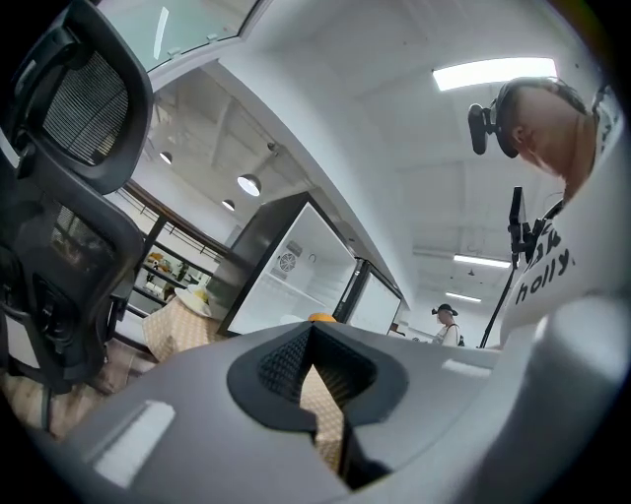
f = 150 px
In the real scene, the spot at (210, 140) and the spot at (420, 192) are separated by 509 cm, point to point.
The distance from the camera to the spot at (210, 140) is 283 cm.
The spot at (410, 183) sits 244 cm from the camera.
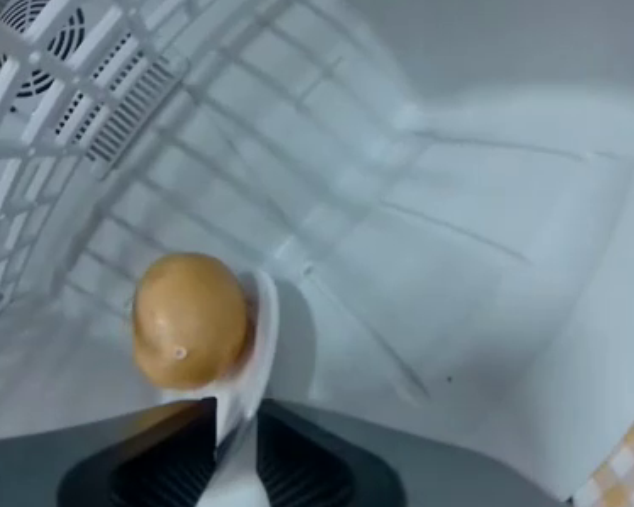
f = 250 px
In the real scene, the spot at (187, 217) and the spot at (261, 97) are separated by 10 cm, point to point.
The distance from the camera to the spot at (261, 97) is 16 cm.
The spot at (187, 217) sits 17 cm from the camera.
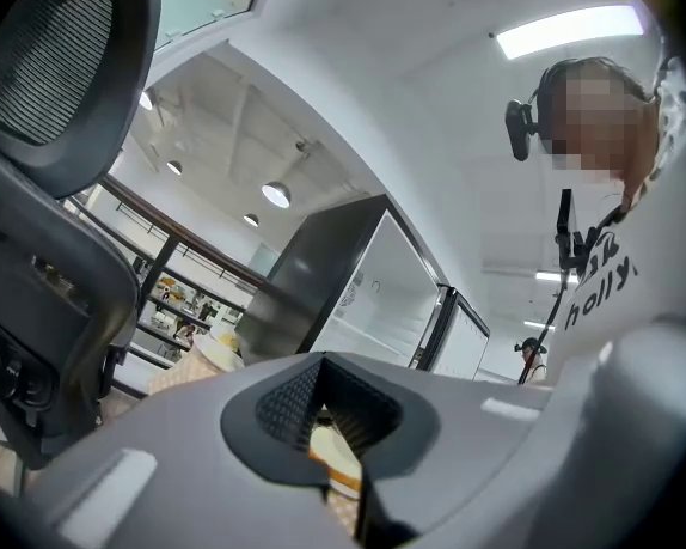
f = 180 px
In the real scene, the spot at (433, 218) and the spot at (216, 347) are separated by 229 cm, point to point.
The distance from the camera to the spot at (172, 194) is 317 cm.
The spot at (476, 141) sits 173 cm from the camera.
